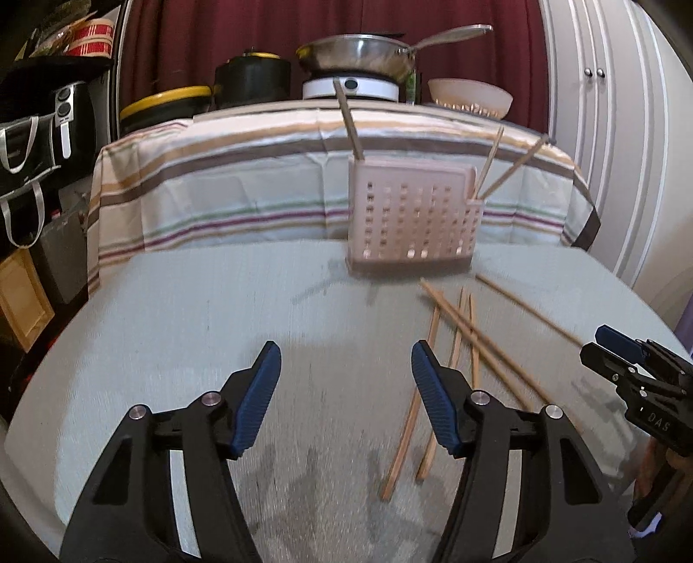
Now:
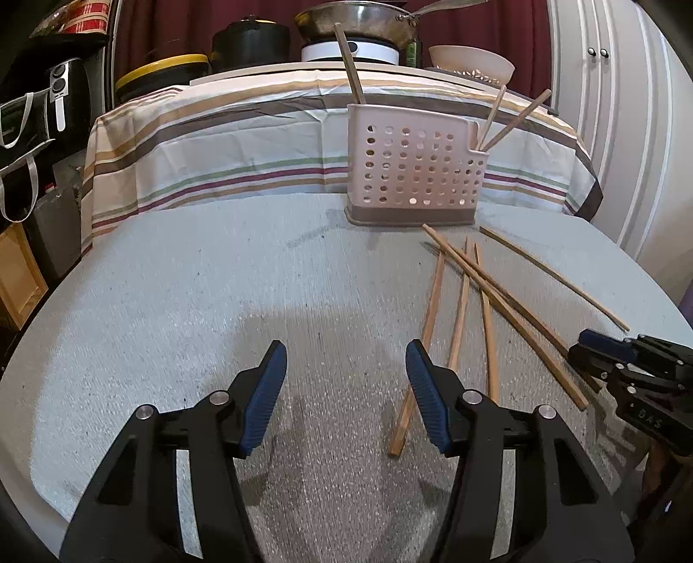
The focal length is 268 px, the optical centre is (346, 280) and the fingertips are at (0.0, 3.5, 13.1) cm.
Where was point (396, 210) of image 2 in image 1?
[394, 263]
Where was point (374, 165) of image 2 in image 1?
[373, 221]
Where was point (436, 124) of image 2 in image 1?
[434, 178]
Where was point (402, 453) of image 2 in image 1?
[392, 498]
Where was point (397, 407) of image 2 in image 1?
[389, 461]
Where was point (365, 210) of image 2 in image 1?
[365, 264]
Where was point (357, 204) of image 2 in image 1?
[358, 258]
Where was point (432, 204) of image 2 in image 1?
[429, 255]
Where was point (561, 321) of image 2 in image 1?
[550, 371]
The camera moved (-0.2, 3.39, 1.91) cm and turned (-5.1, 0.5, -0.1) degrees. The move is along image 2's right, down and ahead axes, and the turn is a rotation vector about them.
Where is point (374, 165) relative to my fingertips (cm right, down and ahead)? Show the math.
Match in image 1: (373, 221)
Lens distortion: too large to triangulate
Depth ~ 28.7 cm
Right of the camera ~ 3.1 cm
Down from the camera ~ -13.2 cm
Offset = (right, down, depth) - fingertips = (3.1, -13.2, 28.7) - (0.0, 3.5, 13.1) = (3.1, -16.7, 15.6) cm
Between the fingers? no
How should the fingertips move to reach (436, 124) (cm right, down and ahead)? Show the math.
Match in image 1: (434, 178)
Lens distortion: too large to triangulate
Depth ~ 25.7 cm
Right of the camera ~ 10.3 cm
Down from the camera ~ -17.8 cm
Offset = (right, down, depth) - fingertips = (10.3, -17.8, 25.7) - (0.0, 3.5, 13.1) = (10.3, -21.3, 12.6) cm
Between the fingers? no
